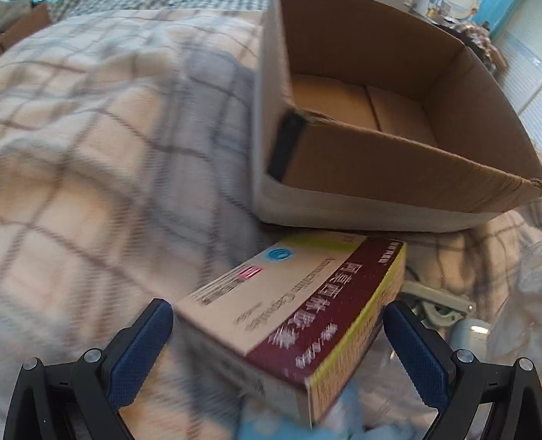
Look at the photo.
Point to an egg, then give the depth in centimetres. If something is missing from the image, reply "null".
null
Find the real distance, not the image one, between the maroon-and-yellow medicine carton located at [304, 319] and point [312, 355]. Tell me briefly. If something is missing from the image, reply "null".
Roughly 1.7 cm in a straight line.
What is the distance between the camera and point [189, 335]? Tell me briefly.
About 9.6 cm.
